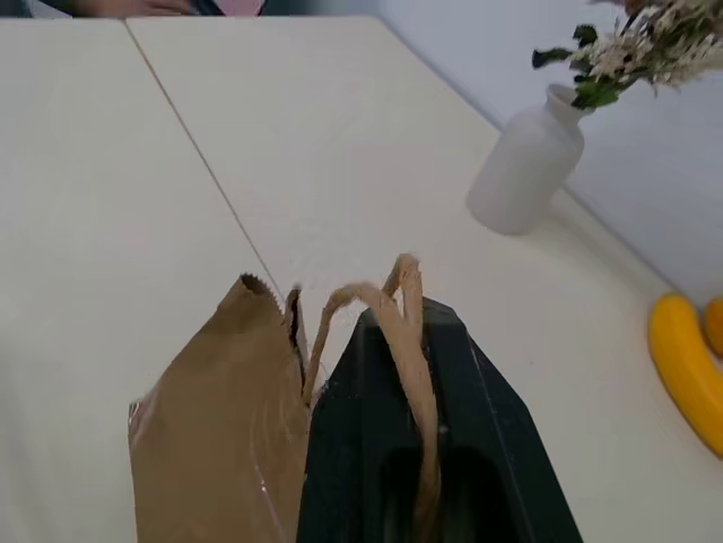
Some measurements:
Q1. Depth ordering question: point (x=188, y=140) in front of point (x=513, y=398) relative to the camera?
A1. No

Q2. Compared with point (x=429, y=516), is point (x=543, y=175) closer to the camera?
A2. No

Q3. In this picture, how far from the camera is point (x=71, y=483) (inches)?
A3. 9.5 in

Q4. Find the distance between point (x=691, y=413) and the camera. (Unit: inches)
A4. 15.4 in

Q5. Checking: how far is point (x=26, y=463) from my camera right now (inches)?
A5. 9.5 in

